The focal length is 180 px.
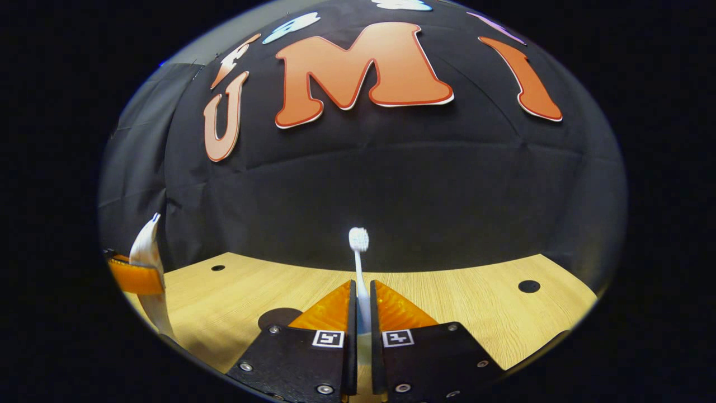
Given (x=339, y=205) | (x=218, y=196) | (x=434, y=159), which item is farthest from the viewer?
(x=218, y=196)

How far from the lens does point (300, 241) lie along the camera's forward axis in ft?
1.39

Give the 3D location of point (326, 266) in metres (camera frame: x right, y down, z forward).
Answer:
(-0.084, 0.178, 0.439)

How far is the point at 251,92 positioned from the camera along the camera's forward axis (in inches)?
11.84

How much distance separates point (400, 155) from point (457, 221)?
0.18m

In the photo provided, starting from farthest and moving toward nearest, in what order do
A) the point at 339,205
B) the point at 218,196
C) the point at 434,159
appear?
the point at 218,196, the point at 339,205, the point at 434,159

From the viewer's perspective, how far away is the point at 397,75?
22.3cm

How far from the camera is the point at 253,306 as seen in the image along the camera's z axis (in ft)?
0.89

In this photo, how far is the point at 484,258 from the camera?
31.6 centimetres

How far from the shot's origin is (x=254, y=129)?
0.34 meters

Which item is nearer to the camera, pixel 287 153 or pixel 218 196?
pixel 287 153

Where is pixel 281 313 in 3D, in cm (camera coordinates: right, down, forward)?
(-14.6, 22.8, 25.7)

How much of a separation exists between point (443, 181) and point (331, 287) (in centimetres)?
34.3

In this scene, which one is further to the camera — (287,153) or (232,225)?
(232,225)

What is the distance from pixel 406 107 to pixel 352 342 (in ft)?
1.08

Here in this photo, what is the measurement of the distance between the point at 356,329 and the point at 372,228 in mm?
283

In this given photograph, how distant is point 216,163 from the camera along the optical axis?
1.368ft

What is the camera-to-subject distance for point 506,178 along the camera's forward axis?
243 mm

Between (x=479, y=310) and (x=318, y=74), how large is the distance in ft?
1.86

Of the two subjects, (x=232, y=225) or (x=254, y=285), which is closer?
(x=254, y=285)

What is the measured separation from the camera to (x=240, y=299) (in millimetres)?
290

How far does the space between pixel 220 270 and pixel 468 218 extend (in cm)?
70.5

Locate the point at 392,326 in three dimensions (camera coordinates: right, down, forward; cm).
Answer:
(1.8, 7.2, 7.4)
